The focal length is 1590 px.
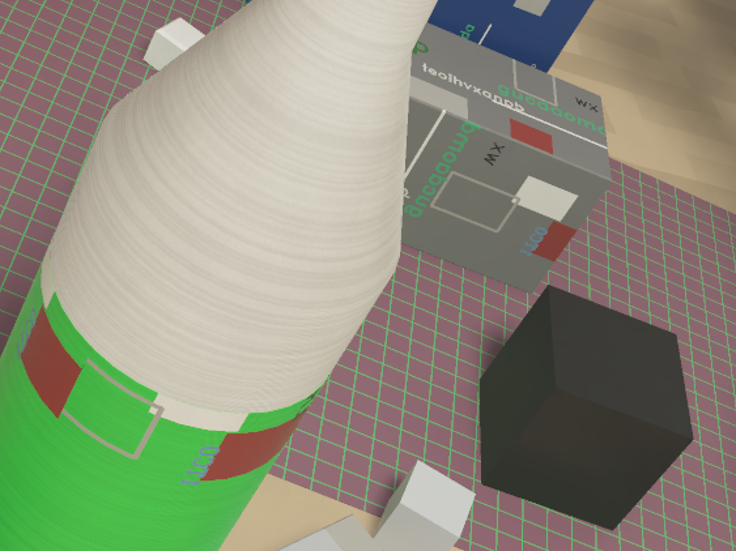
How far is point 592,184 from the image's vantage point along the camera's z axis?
0.68 m

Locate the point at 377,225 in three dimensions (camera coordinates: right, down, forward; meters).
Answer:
(0.002, -0.011, 0.351)

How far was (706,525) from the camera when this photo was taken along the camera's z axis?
0.66 meters

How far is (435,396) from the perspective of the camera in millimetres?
641

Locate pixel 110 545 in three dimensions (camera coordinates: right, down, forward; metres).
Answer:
(-0.064, 0.068, 0.395)

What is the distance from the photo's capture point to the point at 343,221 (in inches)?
13.49

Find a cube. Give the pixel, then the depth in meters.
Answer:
(582, 409), 0.587 meters

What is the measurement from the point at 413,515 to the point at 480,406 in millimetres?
102

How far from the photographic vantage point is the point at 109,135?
0.35 metres

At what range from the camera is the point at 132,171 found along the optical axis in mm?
344

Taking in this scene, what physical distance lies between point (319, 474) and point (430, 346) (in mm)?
102

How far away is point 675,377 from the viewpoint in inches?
24.32

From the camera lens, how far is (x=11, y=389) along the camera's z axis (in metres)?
0.39
